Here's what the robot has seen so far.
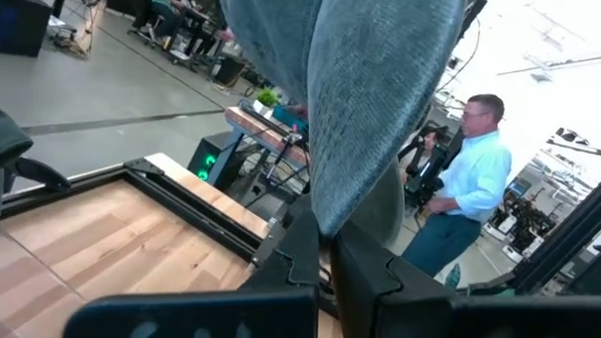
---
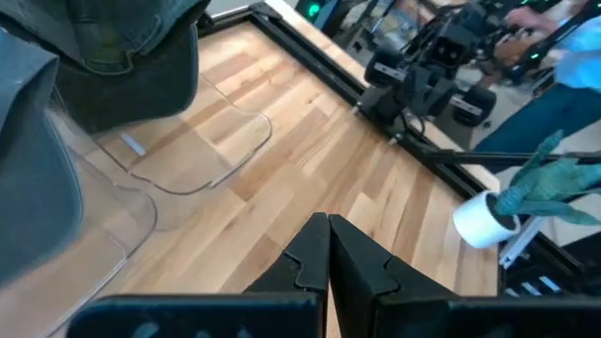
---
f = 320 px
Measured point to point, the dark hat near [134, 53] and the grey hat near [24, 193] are 0.7 feet apart.
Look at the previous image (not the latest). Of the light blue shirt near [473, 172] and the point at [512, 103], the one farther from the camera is the point at [512, 103].
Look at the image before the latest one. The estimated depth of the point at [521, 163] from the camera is 13.8 feet.
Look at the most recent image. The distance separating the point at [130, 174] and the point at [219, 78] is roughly 0.8 feet.
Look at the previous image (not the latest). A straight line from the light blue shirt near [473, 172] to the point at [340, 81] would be 6.3 feet long.
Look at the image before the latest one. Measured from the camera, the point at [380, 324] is 0.2 feet away.
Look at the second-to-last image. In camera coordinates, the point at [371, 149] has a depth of 0.3 feet.
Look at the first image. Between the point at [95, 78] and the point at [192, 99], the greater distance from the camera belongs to the point at [192, 99].
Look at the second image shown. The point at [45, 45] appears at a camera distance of 1.1 feet.
